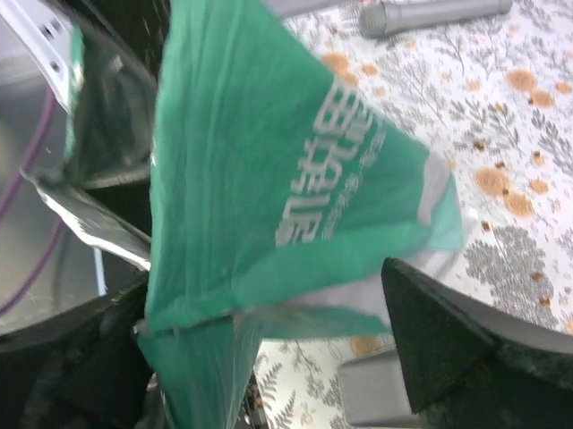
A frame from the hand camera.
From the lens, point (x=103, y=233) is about 12 cm away.
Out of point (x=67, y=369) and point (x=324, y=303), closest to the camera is point (x=67, y=369).
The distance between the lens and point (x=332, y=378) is 38 cm.
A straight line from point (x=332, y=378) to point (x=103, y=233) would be 32 cm long.
